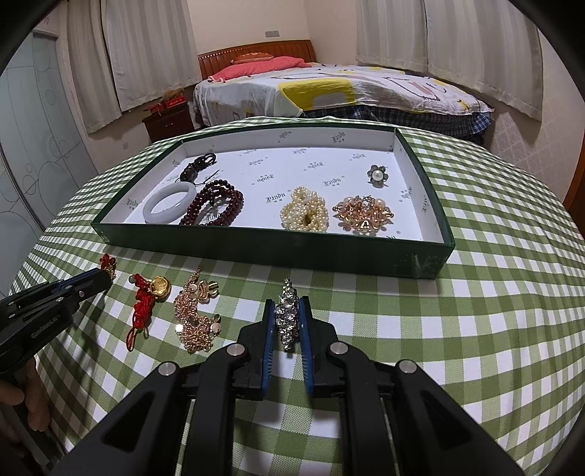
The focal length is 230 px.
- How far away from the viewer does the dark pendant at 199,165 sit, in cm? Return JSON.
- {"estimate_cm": 27.4}
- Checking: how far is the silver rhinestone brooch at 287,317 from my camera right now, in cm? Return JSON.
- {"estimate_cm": 11.6}
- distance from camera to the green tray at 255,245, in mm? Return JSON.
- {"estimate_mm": 139}
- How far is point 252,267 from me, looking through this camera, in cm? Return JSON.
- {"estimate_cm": 15.6}
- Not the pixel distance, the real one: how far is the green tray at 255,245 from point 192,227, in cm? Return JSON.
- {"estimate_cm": 4.5}
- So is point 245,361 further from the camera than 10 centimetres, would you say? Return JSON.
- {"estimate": false}
